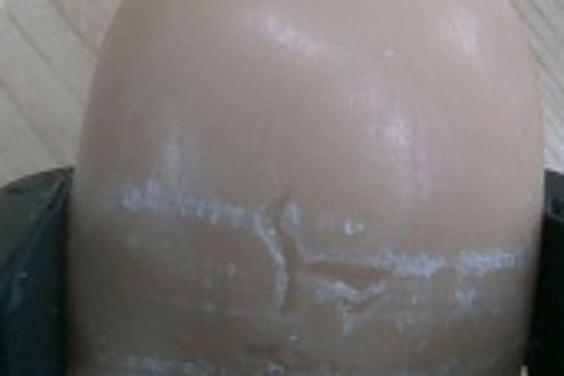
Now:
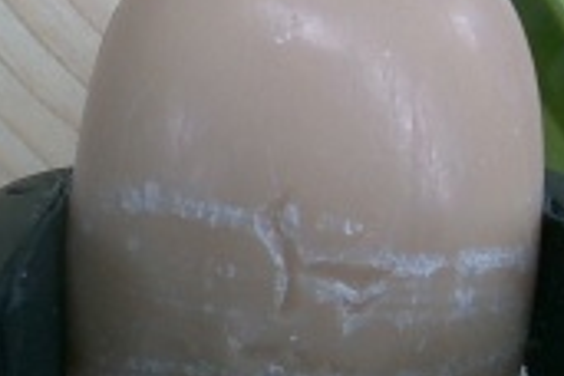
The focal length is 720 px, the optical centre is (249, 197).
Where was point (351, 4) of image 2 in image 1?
moved
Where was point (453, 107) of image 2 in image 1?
moved
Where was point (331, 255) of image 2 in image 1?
moved
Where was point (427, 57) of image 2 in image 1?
moved
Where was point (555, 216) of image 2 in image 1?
on the gripper
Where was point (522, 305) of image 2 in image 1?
on the gripper
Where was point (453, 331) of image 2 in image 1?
moved
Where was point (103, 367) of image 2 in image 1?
on the gripper
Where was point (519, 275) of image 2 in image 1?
on the gripper
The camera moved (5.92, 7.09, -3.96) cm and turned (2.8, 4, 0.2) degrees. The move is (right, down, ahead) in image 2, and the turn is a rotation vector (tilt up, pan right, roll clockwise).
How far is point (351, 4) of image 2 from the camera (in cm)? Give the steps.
In image 1: it moved, so can't triangulate
Depth ≈ 7.7 cm
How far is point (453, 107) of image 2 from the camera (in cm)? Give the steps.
In image 1: it moved, so can't triangulate
Depth ≈ 7.7 cm
